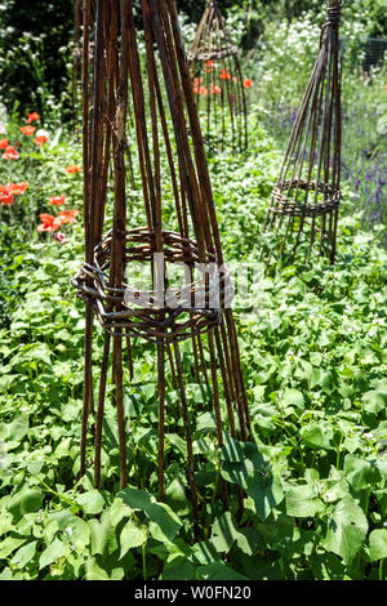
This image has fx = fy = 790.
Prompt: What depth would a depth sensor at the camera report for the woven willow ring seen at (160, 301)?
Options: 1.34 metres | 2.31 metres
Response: 1.34 metres

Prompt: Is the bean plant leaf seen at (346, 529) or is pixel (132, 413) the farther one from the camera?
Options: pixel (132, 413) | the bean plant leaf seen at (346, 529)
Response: pixel (132, 413)

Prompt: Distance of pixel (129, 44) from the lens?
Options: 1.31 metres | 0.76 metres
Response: 1.31 metres

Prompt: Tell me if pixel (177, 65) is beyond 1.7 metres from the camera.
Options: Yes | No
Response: No

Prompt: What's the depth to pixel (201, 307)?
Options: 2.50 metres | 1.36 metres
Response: 1.36 metres

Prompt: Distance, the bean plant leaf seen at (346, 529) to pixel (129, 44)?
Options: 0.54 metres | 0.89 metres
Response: 0.89 metres

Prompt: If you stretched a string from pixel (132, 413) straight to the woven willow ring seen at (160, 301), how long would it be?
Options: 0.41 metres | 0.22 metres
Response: 0.41 metres

